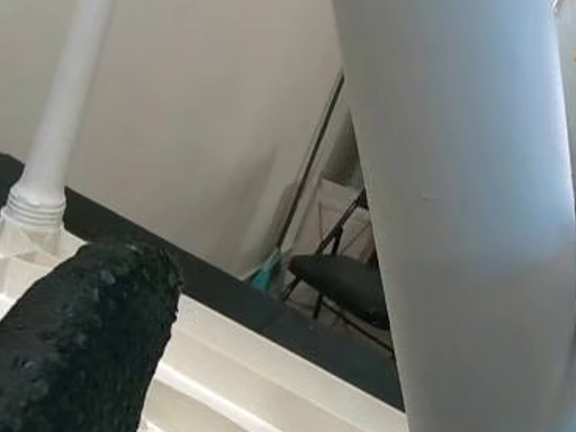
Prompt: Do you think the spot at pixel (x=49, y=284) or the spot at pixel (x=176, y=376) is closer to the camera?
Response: spot at pixel (x=49, y=284)

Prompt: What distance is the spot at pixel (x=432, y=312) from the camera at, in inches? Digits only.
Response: 3.3

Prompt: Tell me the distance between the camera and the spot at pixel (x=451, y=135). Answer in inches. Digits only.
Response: 3.0

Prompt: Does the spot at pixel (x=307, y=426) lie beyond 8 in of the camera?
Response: Yep

